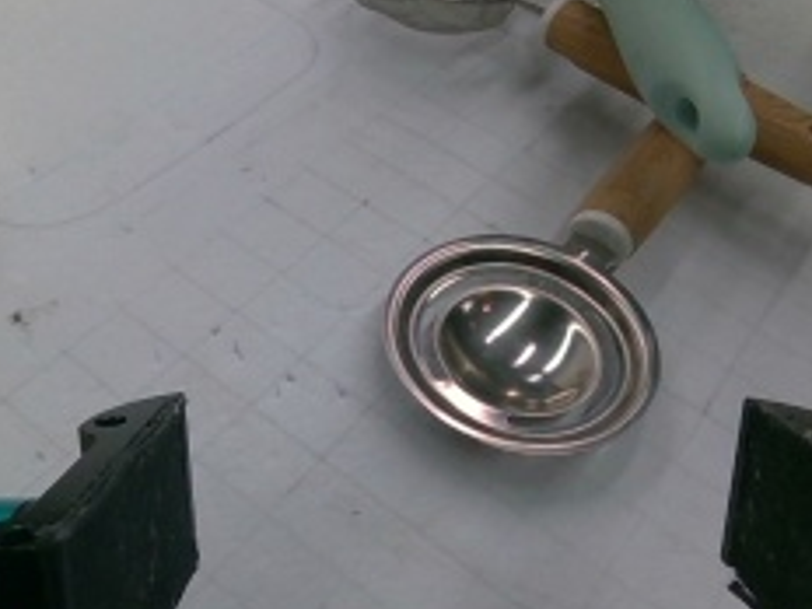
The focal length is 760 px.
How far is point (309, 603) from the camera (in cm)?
16.8
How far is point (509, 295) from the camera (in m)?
0.21
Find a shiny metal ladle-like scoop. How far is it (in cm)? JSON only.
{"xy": [523, 344], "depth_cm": 20.1}
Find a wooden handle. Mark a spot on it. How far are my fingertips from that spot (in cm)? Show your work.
Where the fingertips would meet: pixel (450, 455), depth ≈ 11.4 cm
Wooden handle: pixel (638, 187), depth ≈ 22.7 cm
Ahead = object depth - fingertip depth = 22.7 - 11.4 = 11.3 cm
Right of the fingertips ≈ 6.6 cm
Down from the fingertips ≈ -7.3 cm
Total distance = √(ahead² + right² + down²) = √(11.3² + 6.6² + (-7.3)²) = 15.0 cm
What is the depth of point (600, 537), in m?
0.18
